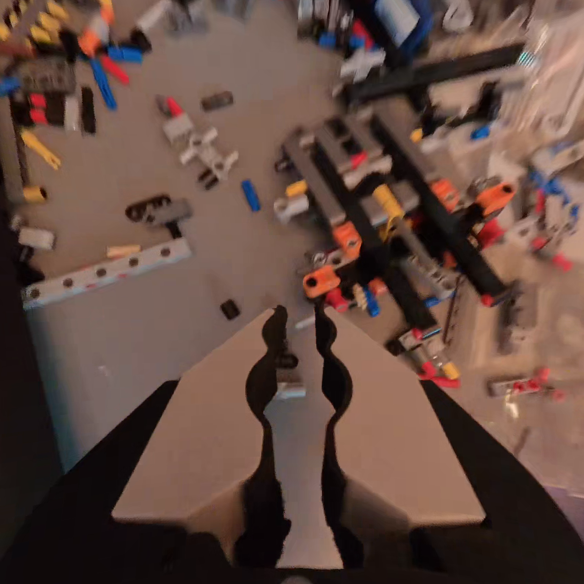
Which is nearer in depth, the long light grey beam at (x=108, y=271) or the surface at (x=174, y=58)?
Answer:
long light grey beam at (x=108, y=271)
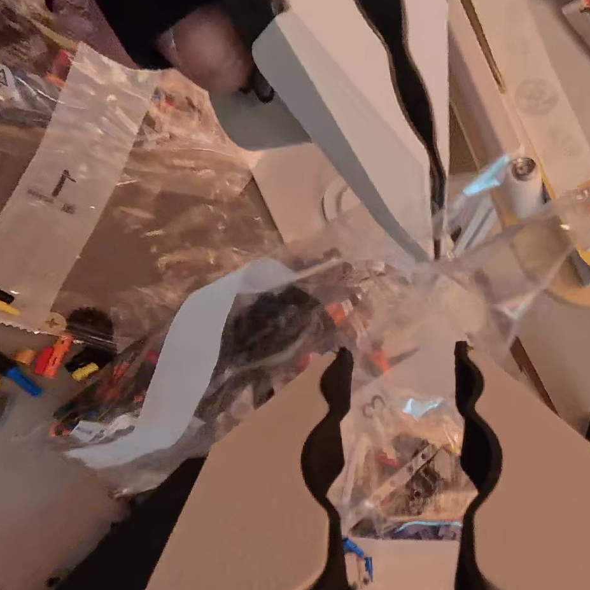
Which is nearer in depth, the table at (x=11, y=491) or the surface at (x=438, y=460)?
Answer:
table at (x=11, y=491)
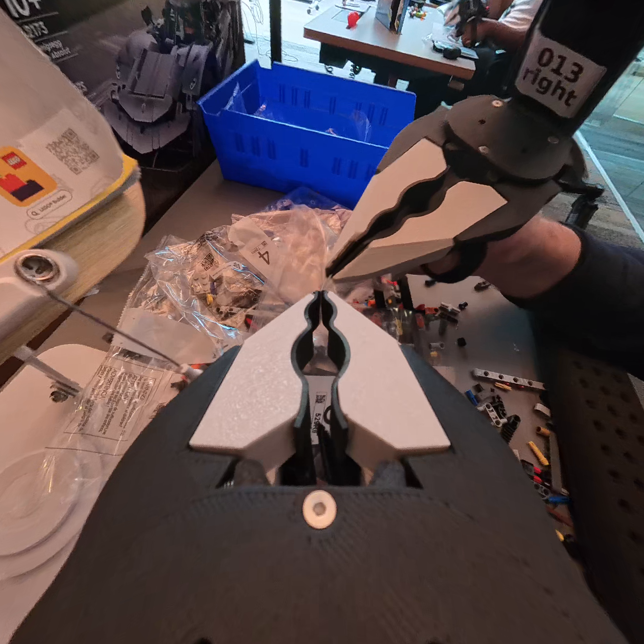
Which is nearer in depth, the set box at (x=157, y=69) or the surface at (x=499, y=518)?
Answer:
surface at (x=499, y=518)
